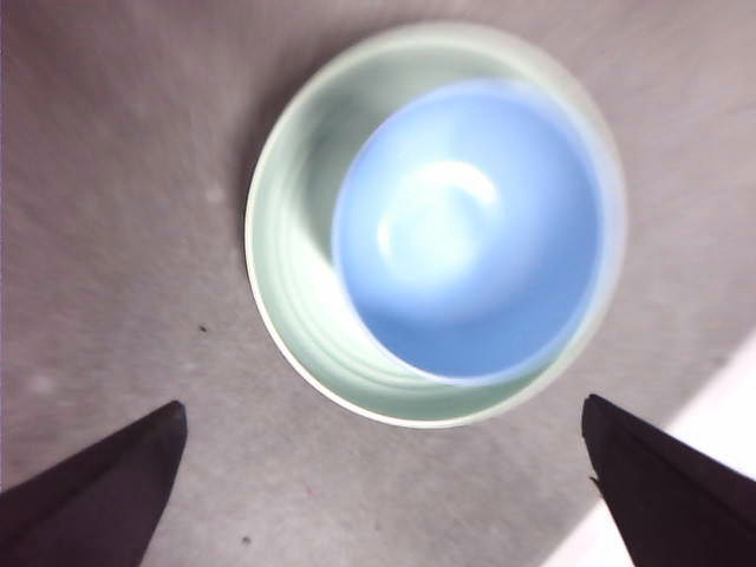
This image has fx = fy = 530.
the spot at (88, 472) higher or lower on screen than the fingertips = lower
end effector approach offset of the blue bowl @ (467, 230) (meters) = 0.19
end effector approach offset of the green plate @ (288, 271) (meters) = 0.16
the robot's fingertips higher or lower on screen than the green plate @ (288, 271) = lower
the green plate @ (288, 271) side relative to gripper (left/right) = left
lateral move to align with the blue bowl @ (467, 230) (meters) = 0.04 right
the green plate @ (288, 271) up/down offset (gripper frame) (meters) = 0.02 down
